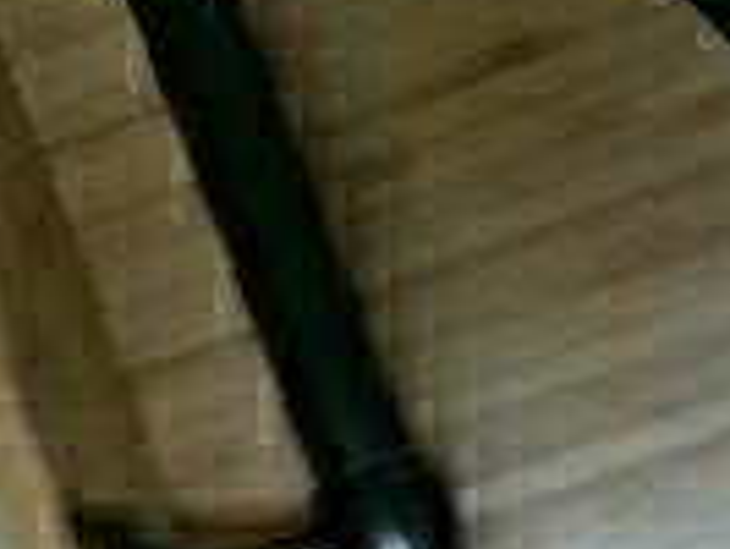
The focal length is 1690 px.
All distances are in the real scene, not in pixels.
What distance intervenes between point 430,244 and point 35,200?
0.088 m

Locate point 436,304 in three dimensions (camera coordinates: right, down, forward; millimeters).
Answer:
(16, 7, 390)

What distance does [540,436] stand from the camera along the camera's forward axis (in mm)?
382

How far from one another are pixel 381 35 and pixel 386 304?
0.207 ft

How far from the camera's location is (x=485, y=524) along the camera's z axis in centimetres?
38.1

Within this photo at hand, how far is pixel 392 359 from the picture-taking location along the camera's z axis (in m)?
0.389

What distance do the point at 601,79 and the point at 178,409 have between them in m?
0.124

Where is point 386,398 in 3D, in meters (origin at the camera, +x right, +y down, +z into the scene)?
(0.004, 0.024, 0.328)

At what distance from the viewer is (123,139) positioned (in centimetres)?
40.5

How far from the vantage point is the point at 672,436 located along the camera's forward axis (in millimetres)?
378

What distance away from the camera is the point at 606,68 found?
1.286 ft

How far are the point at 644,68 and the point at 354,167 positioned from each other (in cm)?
7.1

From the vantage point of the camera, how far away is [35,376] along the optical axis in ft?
1.054

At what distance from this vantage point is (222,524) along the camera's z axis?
0.388 metres

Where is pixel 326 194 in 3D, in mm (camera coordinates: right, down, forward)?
(-9, -18, 396)

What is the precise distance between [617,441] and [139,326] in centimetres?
11.4

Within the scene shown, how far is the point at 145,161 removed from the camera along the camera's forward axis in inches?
15.90
